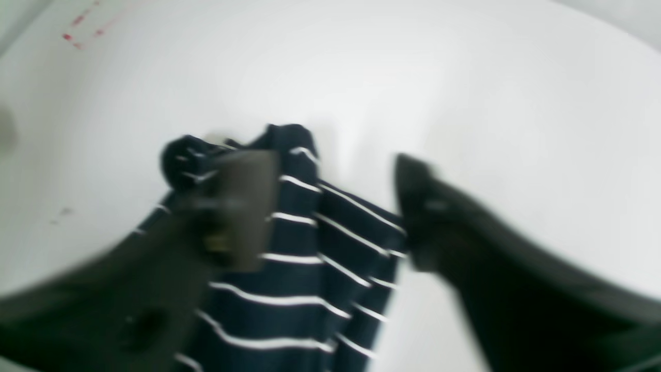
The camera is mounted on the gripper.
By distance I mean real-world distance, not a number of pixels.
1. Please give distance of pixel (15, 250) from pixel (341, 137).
about 369 millimetres
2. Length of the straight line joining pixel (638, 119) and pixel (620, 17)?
about 143 millimetres
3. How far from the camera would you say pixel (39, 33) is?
about 439 millimetres
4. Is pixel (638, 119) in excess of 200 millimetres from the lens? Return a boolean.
true
